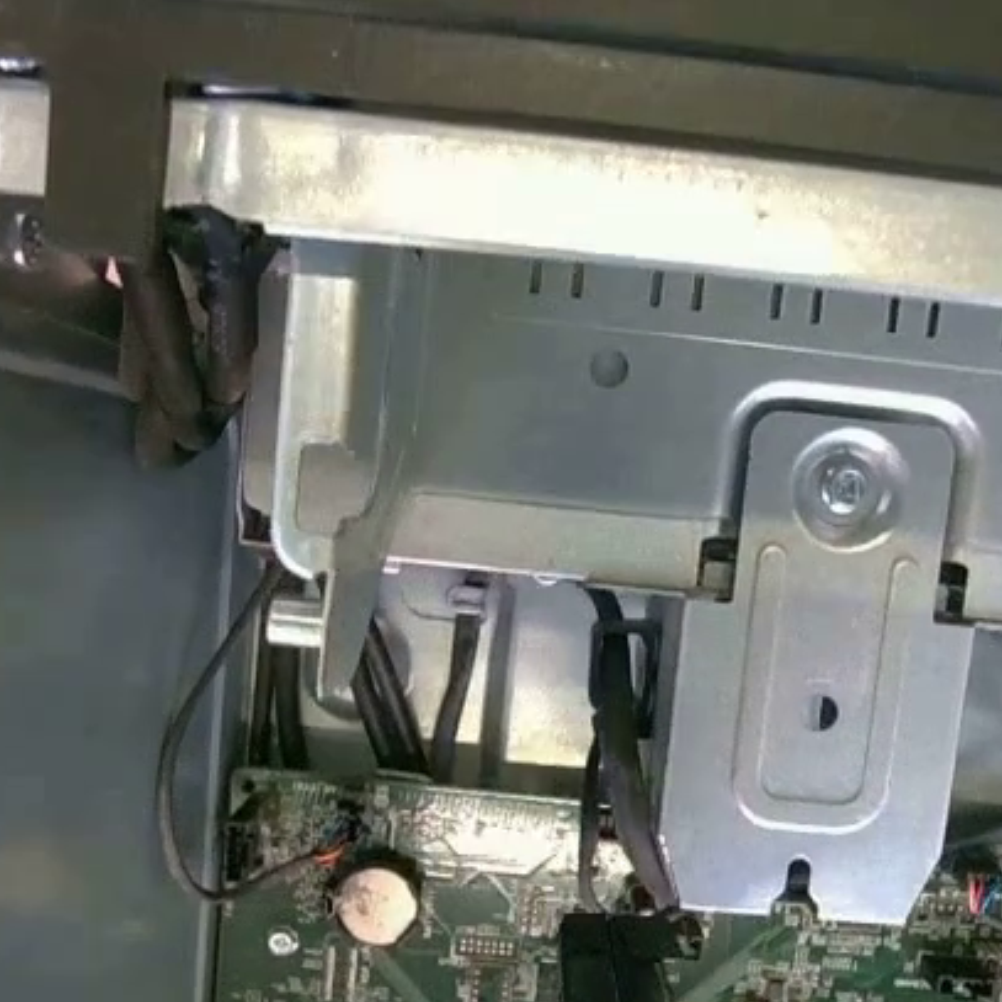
Is the metal drive bracket seen at (821,680) too wide to be grasped by fingers that can open only to 100 mm? True or false?
=> false
which way should the metal drive bracket seen at (821,680) move sideways to be horizontally centered in the image? one word please.
=> left
